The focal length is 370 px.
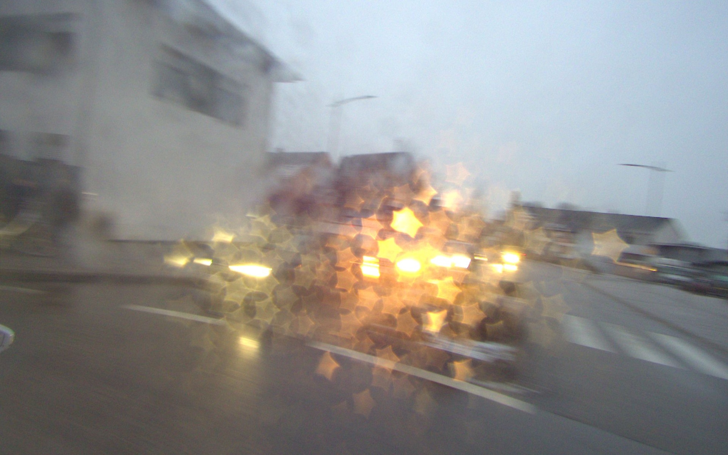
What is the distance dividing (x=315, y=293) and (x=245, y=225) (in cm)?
992

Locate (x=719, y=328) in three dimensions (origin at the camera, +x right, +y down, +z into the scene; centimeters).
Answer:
(1101, 271, 1165)

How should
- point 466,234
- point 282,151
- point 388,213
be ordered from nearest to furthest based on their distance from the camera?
point 388,213
point 466,234
point 282,151

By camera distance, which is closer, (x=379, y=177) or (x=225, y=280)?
(x=225, y=280)

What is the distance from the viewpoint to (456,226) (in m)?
57.5

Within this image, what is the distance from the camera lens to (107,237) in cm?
1133

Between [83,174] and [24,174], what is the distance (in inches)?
49.6

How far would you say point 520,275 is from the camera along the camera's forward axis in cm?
1323

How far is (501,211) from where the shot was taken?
1353 centimetres

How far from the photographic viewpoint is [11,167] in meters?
9.44

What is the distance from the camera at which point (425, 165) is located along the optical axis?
21.2 m

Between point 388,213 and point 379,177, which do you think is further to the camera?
point 379,177

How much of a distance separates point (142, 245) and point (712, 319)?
20.0 metres

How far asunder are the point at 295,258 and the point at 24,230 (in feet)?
19.3

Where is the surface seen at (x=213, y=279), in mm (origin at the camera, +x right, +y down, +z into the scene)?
(-2578, 679, 6333)

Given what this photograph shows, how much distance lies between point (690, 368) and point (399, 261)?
6852mm

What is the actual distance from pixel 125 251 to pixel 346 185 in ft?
82.5

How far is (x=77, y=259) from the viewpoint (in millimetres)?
8120

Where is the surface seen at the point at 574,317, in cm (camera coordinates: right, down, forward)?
(566, 210, 1014)

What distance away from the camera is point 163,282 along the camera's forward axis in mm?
7771

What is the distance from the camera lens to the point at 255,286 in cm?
616

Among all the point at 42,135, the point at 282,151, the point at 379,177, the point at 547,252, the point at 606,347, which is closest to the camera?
the point at 606,347

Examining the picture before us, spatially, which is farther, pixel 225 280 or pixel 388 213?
pixel 388 213
